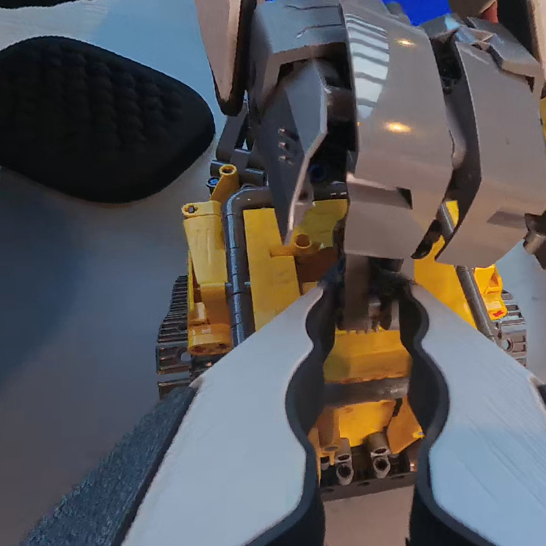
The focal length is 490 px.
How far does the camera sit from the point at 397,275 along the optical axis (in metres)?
0.134

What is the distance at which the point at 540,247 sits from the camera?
131mm

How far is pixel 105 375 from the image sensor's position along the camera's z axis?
284 millimetres

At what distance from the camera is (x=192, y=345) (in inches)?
6.91

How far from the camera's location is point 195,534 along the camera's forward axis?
0.067 meters

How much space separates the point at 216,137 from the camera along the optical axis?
407 millimetres
